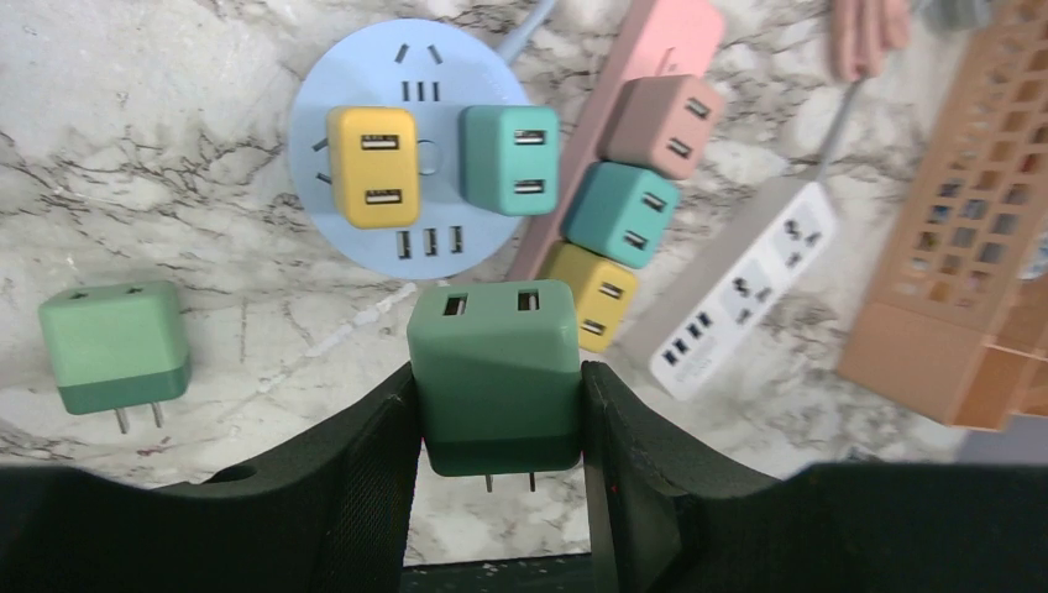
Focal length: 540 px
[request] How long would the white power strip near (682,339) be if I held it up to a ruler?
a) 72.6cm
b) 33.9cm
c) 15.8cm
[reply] c
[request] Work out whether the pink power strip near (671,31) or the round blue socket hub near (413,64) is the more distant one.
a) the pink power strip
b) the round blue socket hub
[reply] a
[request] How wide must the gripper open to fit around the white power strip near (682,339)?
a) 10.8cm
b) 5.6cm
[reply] b
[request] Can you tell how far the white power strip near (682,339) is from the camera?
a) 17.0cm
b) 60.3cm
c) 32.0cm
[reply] c
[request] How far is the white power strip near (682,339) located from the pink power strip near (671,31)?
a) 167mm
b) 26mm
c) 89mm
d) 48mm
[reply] a
